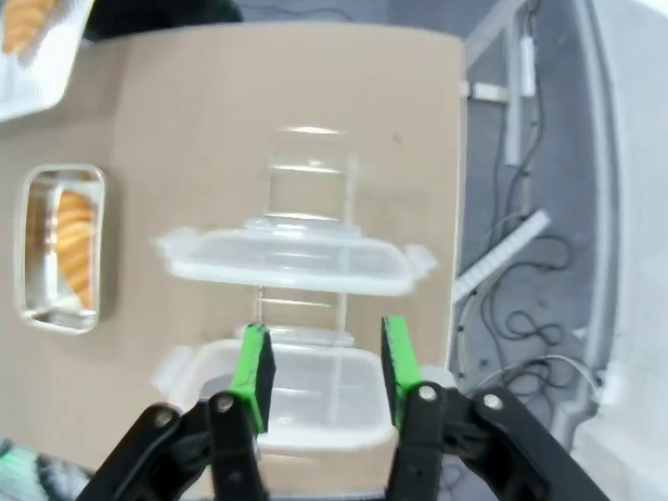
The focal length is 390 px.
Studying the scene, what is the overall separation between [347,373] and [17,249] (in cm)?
47.2

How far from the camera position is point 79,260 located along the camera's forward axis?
1.256 feet

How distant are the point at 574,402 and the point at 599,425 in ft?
0.512

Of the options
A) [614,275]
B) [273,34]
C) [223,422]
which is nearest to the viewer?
[223,422]

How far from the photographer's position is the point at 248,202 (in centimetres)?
42.1

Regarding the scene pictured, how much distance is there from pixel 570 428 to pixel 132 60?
1.807m

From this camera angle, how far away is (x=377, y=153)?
1.373 feet

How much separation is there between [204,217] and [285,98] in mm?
160

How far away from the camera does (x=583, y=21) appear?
4.185 ft

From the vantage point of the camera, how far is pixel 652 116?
1.025 m

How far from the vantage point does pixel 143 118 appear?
418 millimetres

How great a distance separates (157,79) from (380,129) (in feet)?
0.898

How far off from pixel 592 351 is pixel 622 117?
0.942m

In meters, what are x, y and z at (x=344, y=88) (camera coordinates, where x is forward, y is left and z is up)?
(0.416, -0.011, 0.181)

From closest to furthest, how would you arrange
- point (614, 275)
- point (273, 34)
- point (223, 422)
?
point (223, 422), point (273, 34), point (614, 275)

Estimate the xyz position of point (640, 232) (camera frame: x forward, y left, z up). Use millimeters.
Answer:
(1138, -1118, 74)

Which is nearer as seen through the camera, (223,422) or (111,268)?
(223,422)

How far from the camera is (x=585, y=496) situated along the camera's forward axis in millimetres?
59

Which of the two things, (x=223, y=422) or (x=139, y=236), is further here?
(x=139, y=236)

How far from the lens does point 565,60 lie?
129.1 centimetres

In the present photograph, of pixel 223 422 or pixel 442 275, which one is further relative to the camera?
pixel 442 275

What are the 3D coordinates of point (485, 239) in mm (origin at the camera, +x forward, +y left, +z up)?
(1311, -526, 42)

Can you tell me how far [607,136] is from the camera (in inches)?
50.22
